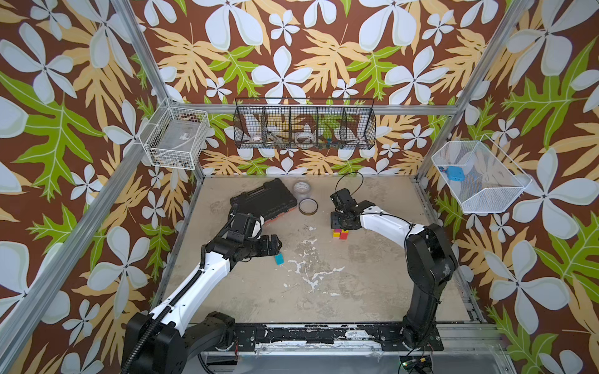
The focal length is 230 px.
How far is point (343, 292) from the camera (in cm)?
85.5
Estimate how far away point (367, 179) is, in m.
1.23
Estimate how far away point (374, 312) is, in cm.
81.3
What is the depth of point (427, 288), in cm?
50.8
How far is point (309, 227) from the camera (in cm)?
103.2
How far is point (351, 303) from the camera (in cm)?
83.3
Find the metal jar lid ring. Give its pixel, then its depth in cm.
(306, 204), 110.5 cm
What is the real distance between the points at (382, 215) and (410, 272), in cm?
15.7
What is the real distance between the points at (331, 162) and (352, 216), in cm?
55.4
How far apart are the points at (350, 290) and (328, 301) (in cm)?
9.5
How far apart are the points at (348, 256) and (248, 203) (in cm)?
50.2
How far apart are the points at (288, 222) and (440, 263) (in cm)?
64.8
